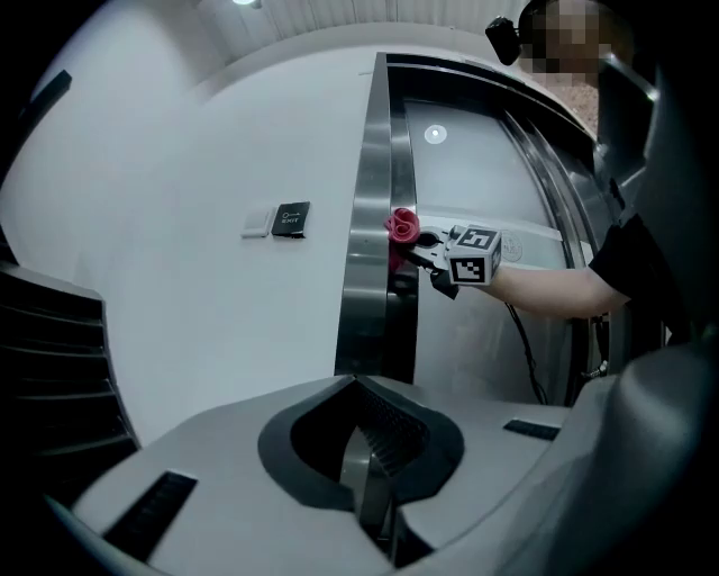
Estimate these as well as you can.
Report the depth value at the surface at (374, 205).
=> 31.5 centimetres
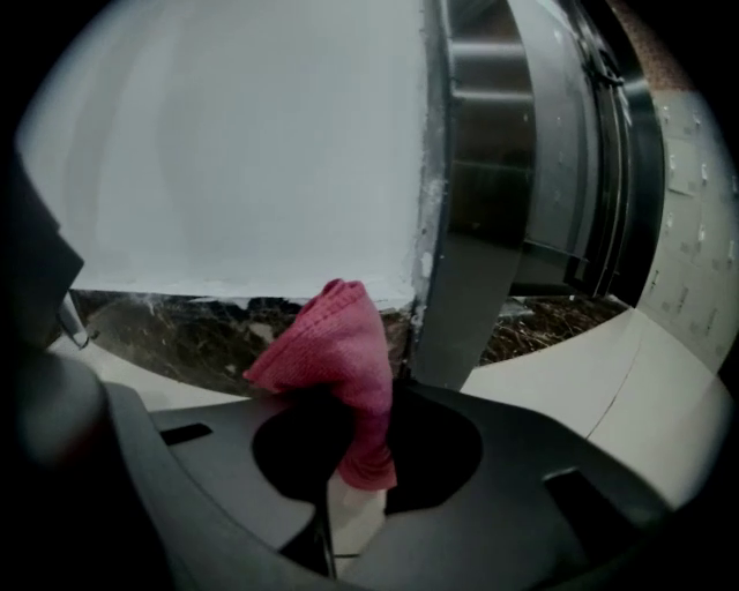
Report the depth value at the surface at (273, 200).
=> 8.7 centimetres
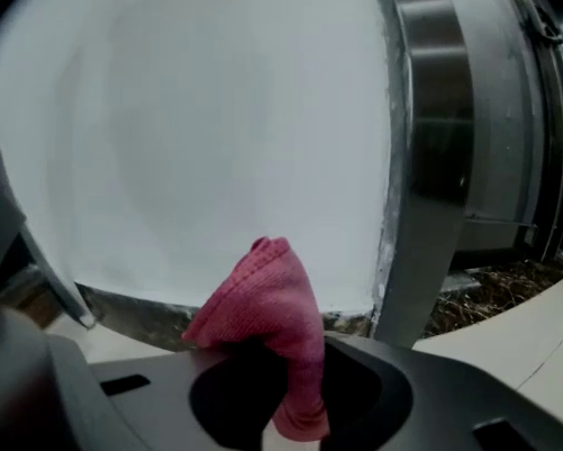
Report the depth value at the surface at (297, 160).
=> 12.7 centimetres
